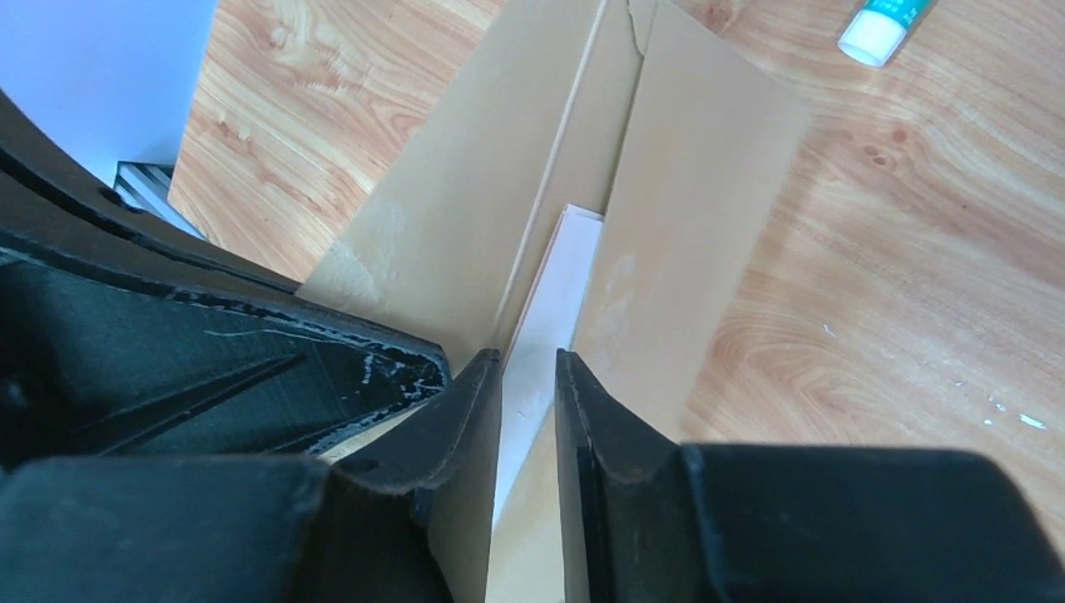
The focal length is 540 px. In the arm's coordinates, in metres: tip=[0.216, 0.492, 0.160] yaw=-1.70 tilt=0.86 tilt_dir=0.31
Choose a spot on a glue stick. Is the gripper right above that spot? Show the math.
Glue stick: at (878, 30)
Where the gripper would land: (505, 363)
Error right in the image ≈ 0.094 m
Error up in the image ≈ 0.111 m
Image right, in the arm's axes = (cos(yaw), sin(yaw)) = (cos(-1.70), sin(-1.70)) = (-0.129, -0.992)
Image up, in the arm's axes = (-sin(yaw), cos(yaw)) = (0.992, -0.129)
Move = error right × image right + error up × image up = 0.094 × (-0.129, -0.992) + 0.111 × (0.992, -0.129) = (0.098, -0.108) m
New position = tip + move = (0.216, 0.492) + (0.098, -0.108) = (0.314, 0.384) m
Distance to move = √(0.098² + (-0.108)²) = 0.146 m
Lined up (within 0.02 m)? 0.146 ≥ 0.02, so no
